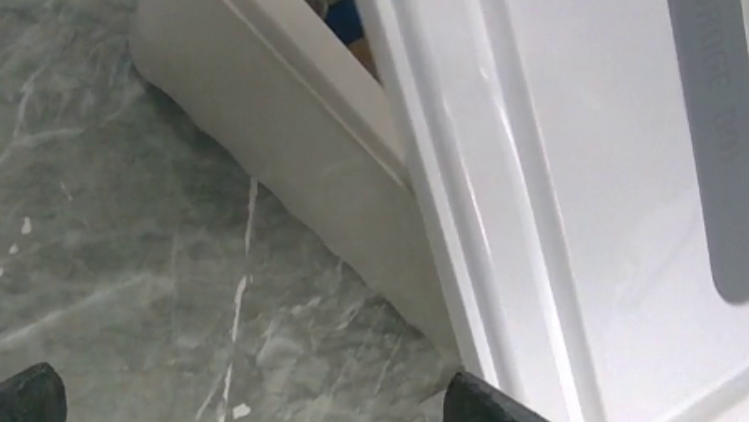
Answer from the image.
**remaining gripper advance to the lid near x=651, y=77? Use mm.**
94 millimeters

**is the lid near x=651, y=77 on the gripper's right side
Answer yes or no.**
Yes

